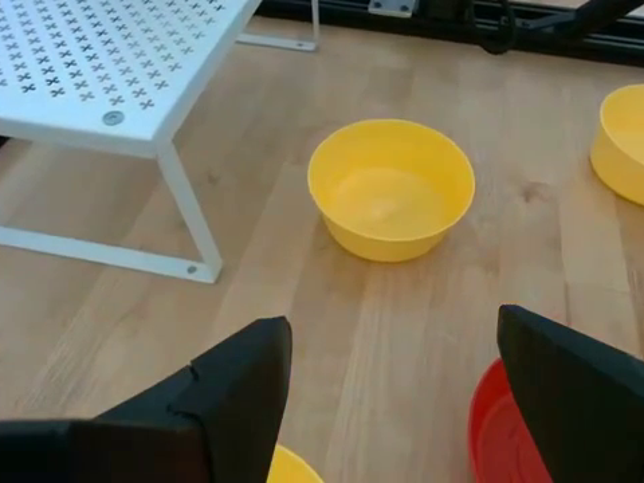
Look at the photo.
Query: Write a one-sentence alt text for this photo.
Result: Dark gripper fingers reach over a wooden table with plastic bowls and a white metal rack.
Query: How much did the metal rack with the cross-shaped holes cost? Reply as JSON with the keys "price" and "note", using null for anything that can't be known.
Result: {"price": null, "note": "The photo doesn't show what the rack cost."}
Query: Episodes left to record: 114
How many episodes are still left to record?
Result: 114 episodes
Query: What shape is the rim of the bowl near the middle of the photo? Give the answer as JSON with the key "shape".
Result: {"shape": "round"}
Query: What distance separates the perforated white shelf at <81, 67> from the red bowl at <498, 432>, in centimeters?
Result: Approx. 30.4 centimeters
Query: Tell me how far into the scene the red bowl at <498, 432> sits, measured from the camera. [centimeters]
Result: Approx. 24.2 centimeters
